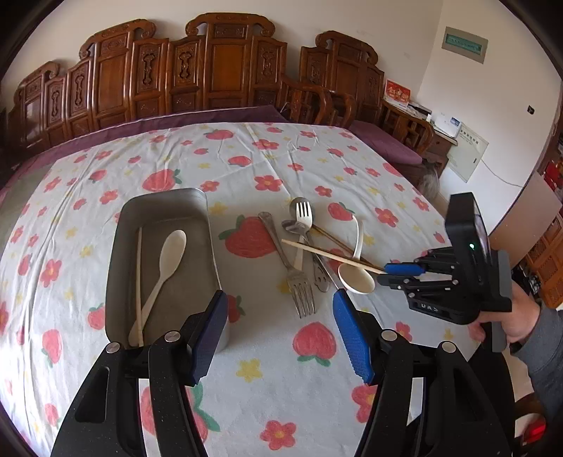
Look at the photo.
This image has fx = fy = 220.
Along the viewing direction, how far away is the spot at column 315, row 307? (Unit: mm)
about 248mm
The spot at column 416, row 226 farther than the spot at column 180, row 248 by? (Unit: mm)
about 151mm
Out of the spot at column 405, row 286 and the spot at column 407, row 207, which is closer in?
the spot at column 405, row 286
